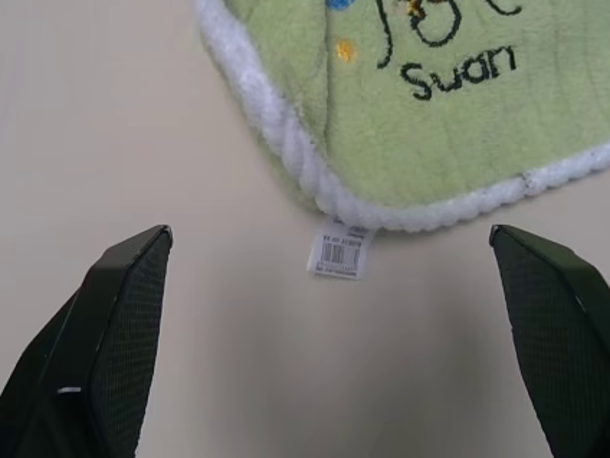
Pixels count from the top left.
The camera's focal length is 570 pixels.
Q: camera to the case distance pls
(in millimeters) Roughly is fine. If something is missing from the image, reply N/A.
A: N/A
